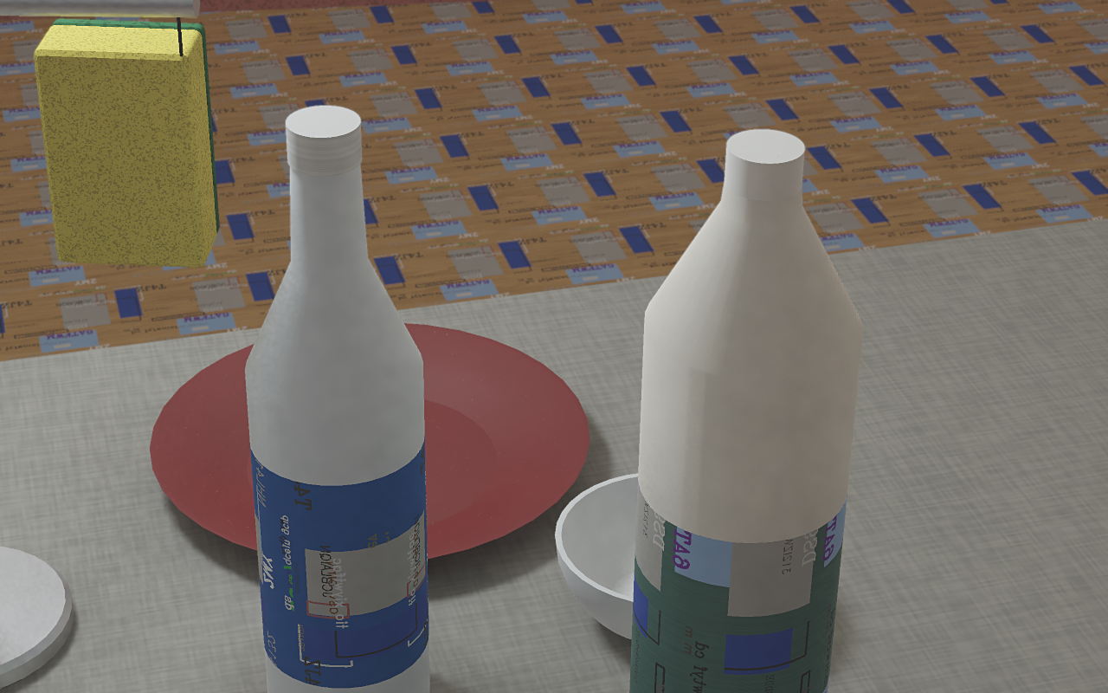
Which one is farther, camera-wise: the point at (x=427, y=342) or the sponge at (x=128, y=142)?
The point at (x=427, y=342).

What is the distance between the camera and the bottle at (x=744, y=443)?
Around 34.0 inches.

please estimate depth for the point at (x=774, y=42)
Around 150.2 inches.

